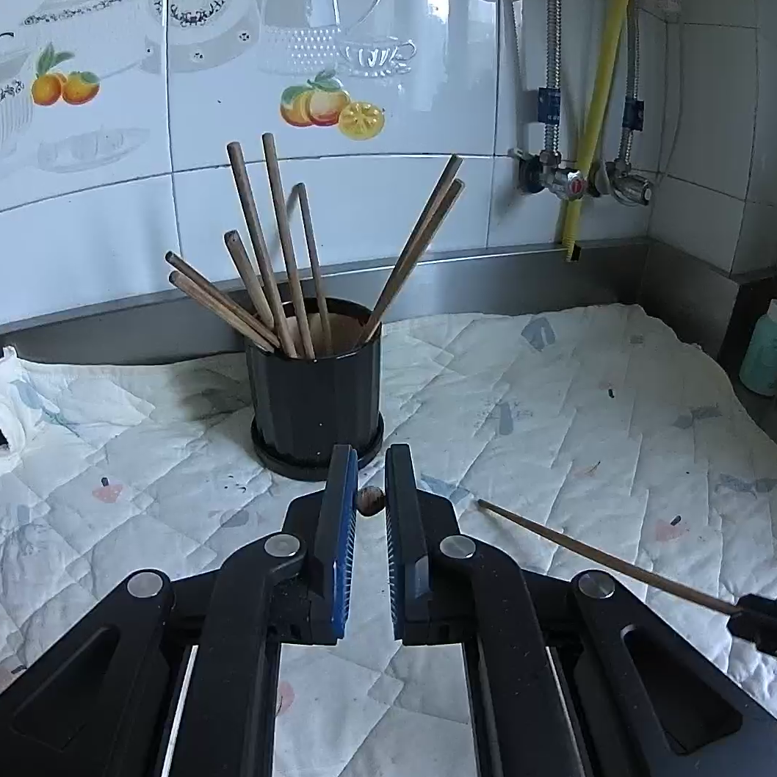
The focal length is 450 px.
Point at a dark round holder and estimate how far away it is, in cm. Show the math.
Pixel: (319, 404)
Opposite edges: (250, 391), (379, 387)
Size in pixels = √((379 − 250)² + (391 − 387)²) = 129 px
Actual size ≈ 9.7 cm
Depth = focal length × actual size / size in pixels = 450 × 9.7 / 129 = 33.8 cm
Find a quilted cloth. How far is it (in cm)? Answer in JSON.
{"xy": [600, 427], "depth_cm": 38.9}
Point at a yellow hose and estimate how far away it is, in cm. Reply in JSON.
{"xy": [616, 9], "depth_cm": 33.9}
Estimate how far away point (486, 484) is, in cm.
33.5
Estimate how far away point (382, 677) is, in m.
0.20
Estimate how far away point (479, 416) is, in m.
0.41
